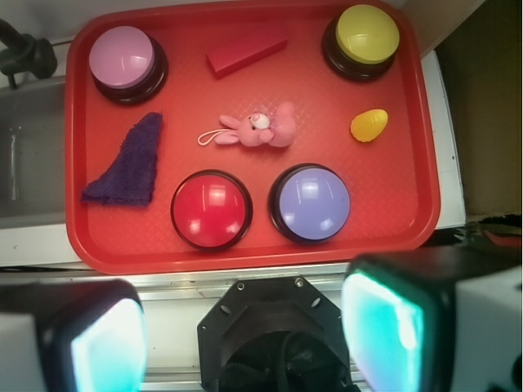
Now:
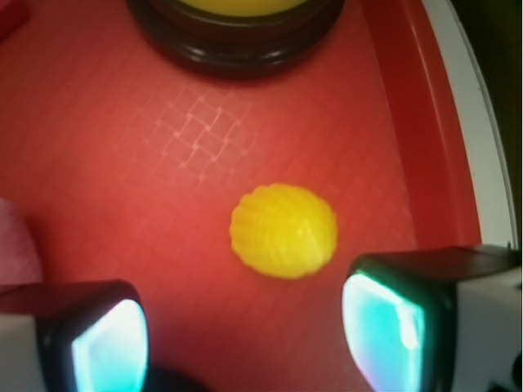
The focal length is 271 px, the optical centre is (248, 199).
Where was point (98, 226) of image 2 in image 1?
[307, 124]
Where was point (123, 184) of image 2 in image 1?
[317, 112]
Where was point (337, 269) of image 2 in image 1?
[384, 154]
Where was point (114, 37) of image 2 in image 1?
[318, 64]
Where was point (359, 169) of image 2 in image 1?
[396, 121]
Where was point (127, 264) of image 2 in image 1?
[315, 137]
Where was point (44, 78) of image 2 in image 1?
[293, 73]
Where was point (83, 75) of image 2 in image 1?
[307, 75]
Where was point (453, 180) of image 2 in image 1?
[428, 125]
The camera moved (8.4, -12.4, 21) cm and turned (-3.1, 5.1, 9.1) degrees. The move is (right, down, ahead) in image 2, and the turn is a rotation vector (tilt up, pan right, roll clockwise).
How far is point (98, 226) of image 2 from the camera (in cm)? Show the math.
Match in image 1: (307, 124)
Lens distortion: small
With the camera's turn undone = (307, 124) rotated by (3.1, -5.1, -9.1) degrees = (269, 103)
Disparity in x = 269 - 98 = 171 px
Pixels from centre = 269 - 248 = 21 px
Depth = (focal length × move right - pixels from centre × move ahead) / disparity = (271 × 8.4 - 21 × 21) / 171 = (2276.4 - 441) / 171 = 1835.4 / 171 = 10.7 cm
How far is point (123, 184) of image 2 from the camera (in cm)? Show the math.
Match in image 1: (317, 112)
Lens distortion: small
With the camera's turn undone = (317, 112) rotated by (3.1, -5.1, -9.1) degrees = (277, 89)
Disparity in x = 277 - 123 = 154 px
Pixels from centre = 277 - 248 = 29 px
Depth = (focal length × move right - pixels from centre × move ahead) / disparity = (271 × 8.4 - 29 × 21) / 154 = (2276.4 - 609) / 154 = 1667.4 / 154 = 10.8 cm
